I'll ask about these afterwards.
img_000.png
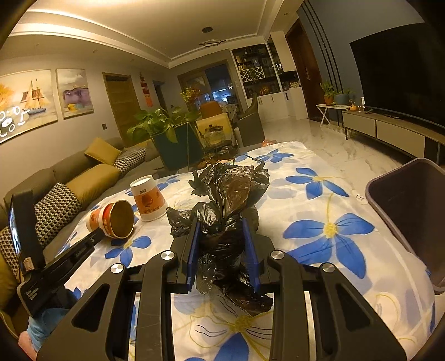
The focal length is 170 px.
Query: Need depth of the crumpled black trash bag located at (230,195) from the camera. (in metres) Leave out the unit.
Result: 0.13
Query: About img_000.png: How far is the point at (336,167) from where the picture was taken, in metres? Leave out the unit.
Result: 1.32
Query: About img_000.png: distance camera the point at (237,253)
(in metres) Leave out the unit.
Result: 0.11
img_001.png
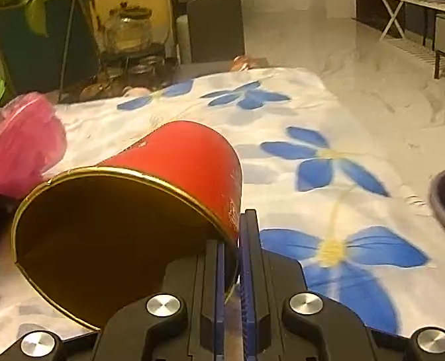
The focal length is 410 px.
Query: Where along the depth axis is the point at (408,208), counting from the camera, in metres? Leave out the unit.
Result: 0.27
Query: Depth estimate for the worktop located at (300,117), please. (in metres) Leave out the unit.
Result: 0.38
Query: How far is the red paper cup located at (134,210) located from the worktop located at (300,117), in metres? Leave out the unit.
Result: 0.27
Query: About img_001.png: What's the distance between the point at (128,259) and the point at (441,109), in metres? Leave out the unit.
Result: 1.95
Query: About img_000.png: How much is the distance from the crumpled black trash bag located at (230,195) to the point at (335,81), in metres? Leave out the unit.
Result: 3.15
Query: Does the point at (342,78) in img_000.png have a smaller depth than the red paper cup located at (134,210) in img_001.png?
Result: no
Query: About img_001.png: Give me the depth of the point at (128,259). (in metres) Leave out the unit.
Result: 0.15
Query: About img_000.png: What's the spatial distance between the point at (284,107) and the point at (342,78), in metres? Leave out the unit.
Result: 2.56
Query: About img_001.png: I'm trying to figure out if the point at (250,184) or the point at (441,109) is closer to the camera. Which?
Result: point at (250,184)
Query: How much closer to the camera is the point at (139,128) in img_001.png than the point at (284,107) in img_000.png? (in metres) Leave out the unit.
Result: 3.88
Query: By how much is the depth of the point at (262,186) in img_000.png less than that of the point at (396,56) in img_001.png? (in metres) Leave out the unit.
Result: 2.43
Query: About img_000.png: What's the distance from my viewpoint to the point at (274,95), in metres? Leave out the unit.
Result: 4.21
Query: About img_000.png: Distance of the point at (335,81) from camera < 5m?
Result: yes
